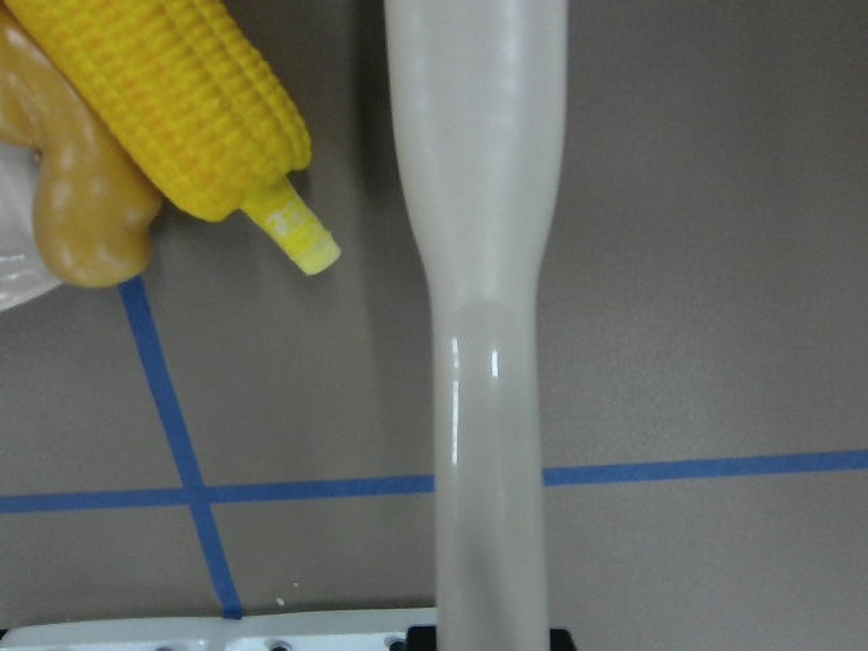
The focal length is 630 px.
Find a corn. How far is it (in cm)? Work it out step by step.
Position in the image: (170, 73)
Edges: (136, 159), (261, 55)
Apparent span = sqrt((261 - 136)**2 + (159 - 55)**2) = 163 px
True span ~ 4.7 cm
Depth = focal length * true span / apparent span = 630 * 4.7 / 163 = 18.2 cm
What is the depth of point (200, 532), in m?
0.298
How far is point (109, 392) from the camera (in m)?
0.264
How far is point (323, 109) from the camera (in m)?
0.213
